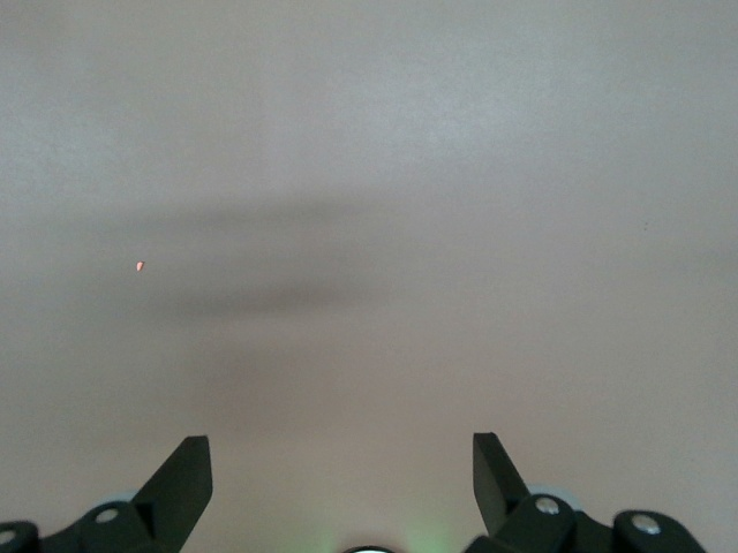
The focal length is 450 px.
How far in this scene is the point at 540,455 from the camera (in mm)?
656

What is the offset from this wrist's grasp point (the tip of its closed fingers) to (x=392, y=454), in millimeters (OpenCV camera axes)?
(41, 200, 492)

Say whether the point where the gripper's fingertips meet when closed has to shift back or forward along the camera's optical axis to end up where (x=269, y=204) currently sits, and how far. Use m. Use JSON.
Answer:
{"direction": "forward", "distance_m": 0.393}

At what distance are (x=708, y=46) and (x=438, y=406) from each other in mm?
548

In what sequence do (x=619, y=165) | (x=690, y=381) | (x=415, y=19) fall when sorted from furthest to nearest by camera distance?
(x=690, y=381) > (x=619, y=165) > (x=415, y=19)

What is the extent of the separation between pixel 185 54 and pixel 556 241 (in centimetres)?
50.2

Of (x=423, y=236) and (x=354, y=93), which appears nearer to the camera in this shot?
(x=354, y=93)

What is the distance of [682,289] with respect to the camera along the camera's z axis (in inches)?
23.08

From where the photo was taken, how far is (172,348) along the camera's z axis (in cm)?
60.9

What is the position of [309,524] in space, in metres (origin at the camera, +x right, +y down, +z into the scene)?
(-0.097, 0.385, 0.691)

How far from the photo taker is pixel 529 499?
10.8 cm

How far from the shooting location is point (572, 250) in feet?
1.879

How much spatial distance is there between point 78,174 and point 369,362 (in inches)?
17.30

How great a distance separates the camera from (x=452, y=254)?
57.4 centimetres

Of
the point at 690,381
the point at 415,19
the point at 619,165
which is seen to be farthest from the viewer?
the point at 690,381

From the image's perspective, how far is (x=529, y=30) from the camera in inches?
19.81

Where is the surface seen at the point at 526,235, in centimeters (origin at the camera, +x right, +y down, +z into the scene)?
(19.7, -5.4, 56.7)

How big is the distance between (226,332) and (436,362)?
289 mm

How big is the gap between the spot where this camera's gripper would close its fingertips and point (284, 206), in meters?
0.433

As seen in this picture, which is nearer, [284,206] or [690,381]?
[284,206]

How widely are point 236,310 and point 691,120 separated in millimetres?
612

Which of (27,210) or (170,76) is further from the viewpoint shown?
(27,210)

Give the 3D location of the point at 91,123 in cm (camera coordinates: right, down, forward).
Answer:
(-33.7, -18.6, 53.1)

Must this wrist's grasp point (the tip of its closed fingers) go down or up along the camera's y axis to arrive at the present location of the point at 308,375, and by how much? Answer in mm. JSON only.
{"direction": "down", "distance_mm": 75}

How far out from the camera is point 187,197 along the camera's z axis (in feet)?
1.820

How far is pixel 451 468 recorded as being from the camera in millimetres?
662

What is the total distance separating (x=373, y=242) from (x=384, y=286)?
60mm
